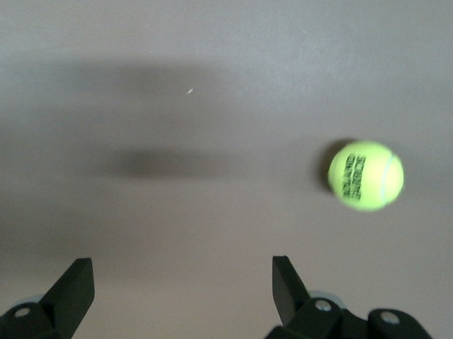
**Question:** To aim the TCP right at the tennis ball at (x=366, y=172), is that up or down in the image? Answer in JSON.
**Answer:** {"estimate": "up"}

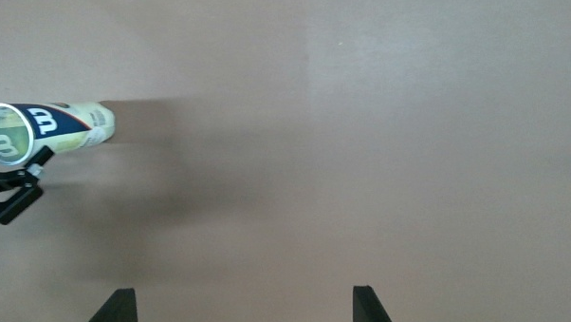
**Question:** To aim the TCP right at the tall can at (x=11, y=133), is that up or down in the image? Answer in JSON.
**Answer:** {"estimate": "up"}

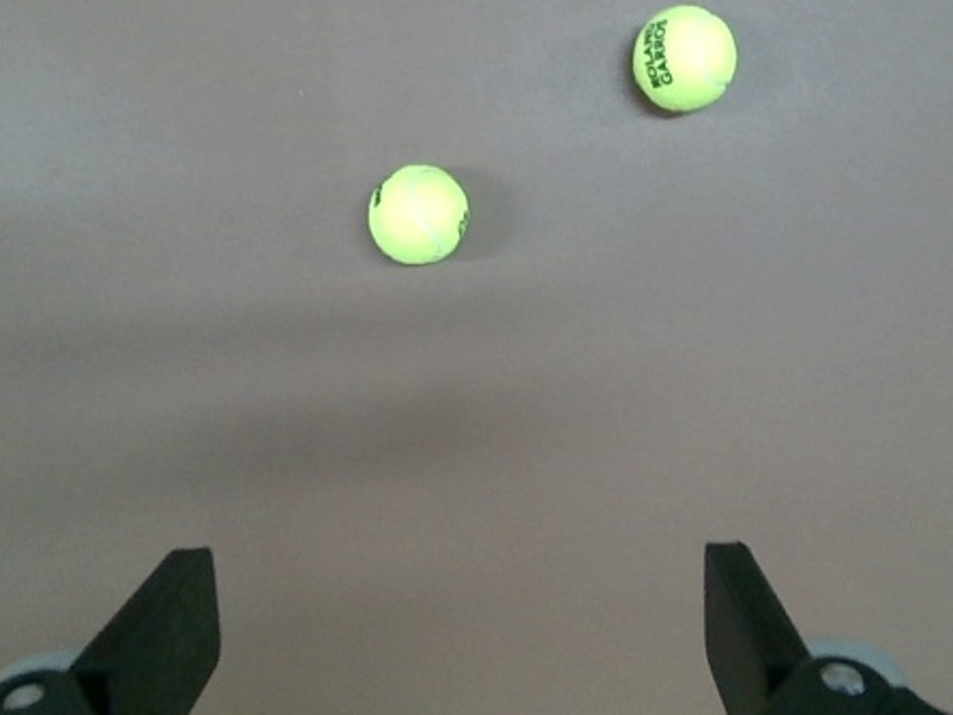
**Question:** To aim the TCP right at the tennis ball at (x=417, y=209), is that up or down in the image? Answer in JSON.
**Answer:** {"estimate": "up"}

